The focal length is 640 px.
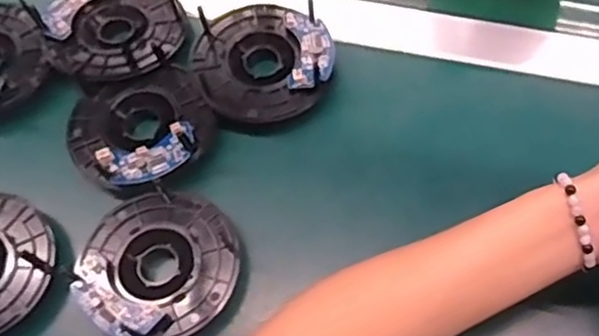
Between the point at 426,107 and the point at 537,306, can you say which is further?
the point at 426,107

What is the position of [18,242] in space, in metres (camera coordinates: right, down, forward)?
(-0.181, 0.051, 0.449)

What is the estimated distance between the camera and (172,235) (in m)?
0.429

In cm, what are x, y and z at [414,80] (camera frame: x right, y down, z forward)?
(8.3, -6.2, 46.4)

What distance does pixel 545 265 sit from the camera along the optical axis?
1.060ft

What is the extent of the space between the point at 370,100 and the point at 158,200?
0.162 m

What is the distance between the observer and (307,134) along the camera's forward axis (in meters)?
0.472

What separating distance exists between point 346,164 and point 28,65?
246mm

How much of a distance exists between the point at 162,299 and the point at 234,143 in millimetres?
123

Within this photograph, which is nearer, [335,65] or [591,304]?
[591,304]

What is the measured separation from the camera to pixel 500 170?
42.5cm

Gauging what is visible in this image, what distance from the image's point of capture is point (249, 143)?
0.473 metres

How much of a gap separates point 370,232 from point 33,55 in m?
0.284

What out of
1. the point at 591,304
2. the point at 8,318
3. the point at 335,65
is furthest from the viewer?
the point at 335,65

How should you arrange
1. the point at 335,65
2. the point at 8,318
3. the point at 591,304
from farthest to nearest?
the point at 335,65 > the point at 8,318 > the point at 591,304

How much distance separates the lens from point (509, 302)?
32.7 centimetres

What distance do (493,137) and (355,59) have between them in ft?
0.380

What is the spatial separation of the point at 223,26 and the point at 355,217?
179mm

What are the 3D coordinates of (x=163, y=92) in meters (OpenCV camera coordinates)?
(-0.093, -0.051, 0.482)

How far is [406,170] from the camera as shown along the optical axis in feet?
1.470

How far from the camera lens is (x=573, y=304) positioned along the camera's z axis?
0.378 metres

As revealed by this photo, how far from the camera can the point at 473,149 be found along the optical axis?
0.437 metres

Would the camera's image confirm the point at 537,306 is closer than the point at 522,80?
Yes
